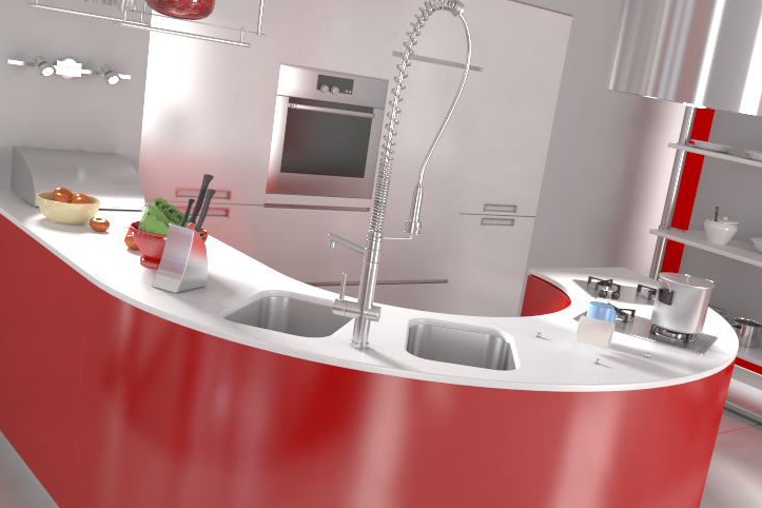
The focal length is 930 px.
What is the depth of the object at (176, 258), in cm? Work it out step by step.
Edge pixels: (175, 224), (175, 292)
Real size ≈ 19.7 cm
Size in pixels = 292 - 224 = 68 px
Distance from the camera = focal length × real size / size in pixels = 930 × 19.7 / 68 = 269.4 cm
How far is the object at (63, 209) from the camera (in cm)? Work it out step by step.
Edge pixels: (36, 202), (99, 208)
Real size ≈ 22.1 cm
Size in pixels = √((99 - 36)² + (208 - 202)²) = 63 px
Distance from the camera = focal length × real size / size in pixels = 930 × 22.1 / 63 = 326.2 cm
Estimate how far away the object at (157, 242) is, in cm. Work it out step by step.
Edge pixels: (130, 231), (205, 241)
Real size ≈ 23.7 cm
Size in pixels = √((205 - 130)² + (241 - 231)²) = 76 px
Distance from the camera = focal length × real size / size in pixels = 930 × 23.7 / 76 = 290.0 cm
